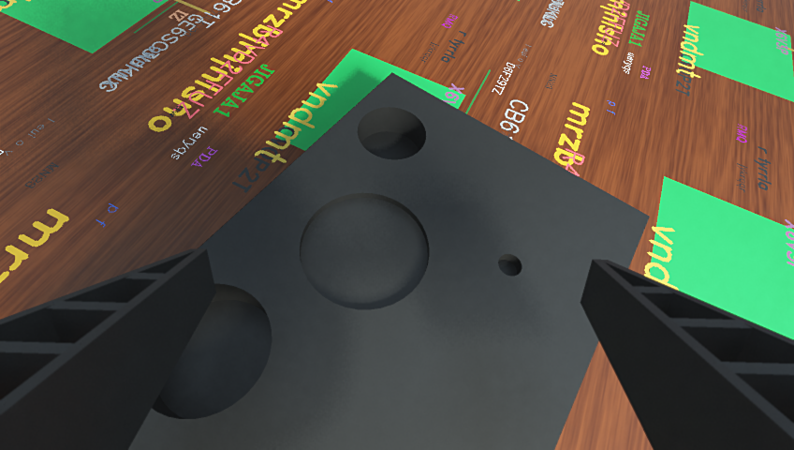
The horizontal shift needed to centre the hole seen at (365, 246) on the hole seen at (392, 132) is 54 mm.
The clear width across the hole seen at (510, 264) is 9 mm.
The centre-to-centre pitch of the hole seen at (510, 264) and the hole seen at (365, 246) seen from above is 51 mm.
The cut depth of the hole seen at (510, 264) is 5 mm.
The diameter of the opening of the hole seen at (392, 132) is 29 mm.
